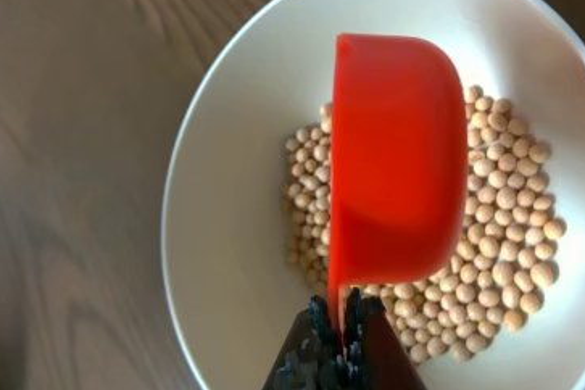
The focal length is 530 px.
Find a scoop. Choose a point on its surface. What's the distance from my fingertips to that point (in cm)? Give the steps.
Where the fingertips would meet: pixel (324, 355), depth ≈ 9.5 cm
Scoop: pixel (400, 115), depth ≈ 10.0 cm
Ahead = object depth − fingertip depth = 10.0 − 9.5 = 0.5 cm
Right of the fingertips ≈ 1.5 cm
Down from the fingertips ≈ -4.4 cm
Total distance = √(ahead² + right² + down²) = √(0.5² + 1.5² + (-4.4)²) = 4.7 cm
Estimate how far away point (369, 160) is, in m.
0.10
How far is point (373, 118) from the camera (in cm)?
9.9
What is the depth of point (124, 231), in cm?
39.0
